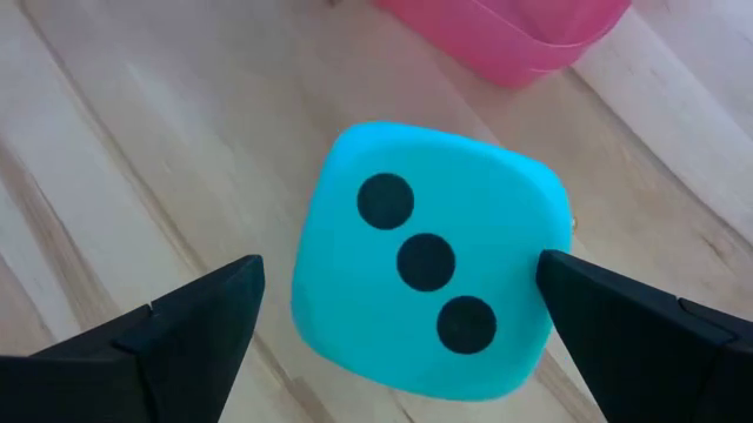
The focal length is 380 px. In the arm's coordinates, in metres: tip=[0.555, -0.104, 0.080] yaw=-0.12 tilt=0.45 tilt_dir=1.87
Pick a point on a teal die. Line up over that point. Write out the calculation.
Teal die: pixel (440, 210)
Going straight down, the gripper lands at: (412, 271)
Error right in the picture: about 0.008 m
Error up in the picture: about 0.018 m
Picture right, in the arm's axes = (cos(yaw), sin(yaw)) = (cos(-0.12), sin(-0.12)) = (0.993, -0.120)
Picture up, in the arm's axes = (-sin(yaw), cos(yaw)) = (0.120, 0.993)
Move = error right * picture right + error up * picture up = 0.008 * (0.993, -0.120) + 0.018 * (0.120, 0.993) = (0.010, 0.017) m
New position = tip + move = (0.555, -0.104) + (0.010, 0.017) = (0.565, -0.087) m
Length of the move = sqrt(0.010^2 + 0.017^2) = 0.01972 m
Lined up before the move (within 0.02 m)? 0.01972 < 0.02, so yes
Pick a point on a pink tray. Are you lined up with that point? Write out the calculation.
Pink tray: pixel (515, 39)
Going straight down, the gripper lands at: (412, 271)
Error right in the picture: about 0.033 m
Error up in the picture: about 0.076 m
Picture right, in the arm's axes = (cos(yaw), sin(yaw)) = (cos(-0.12), sin(-0.12)) = (0.993, -0.120)
Picture up, in the arm's axes = (-sin(yaw), cos(yaw)) = (0.120, 0.993)
Move = error right * picture right + error up * picture up = 0.033 * (0.993, -0.120) + 0.076 * (0.120, 0.993) = (0.042, 0.072) m
New position = tip + move = (0.555, -0.104) + (0.042, 0.072) = (0.597, -0.032) m
Length of the move = sqrt(0.042^2 + 0.072^2) = 0.083 m
Lined up (within 0.02 m)? 0.083 >= 0.02, so no
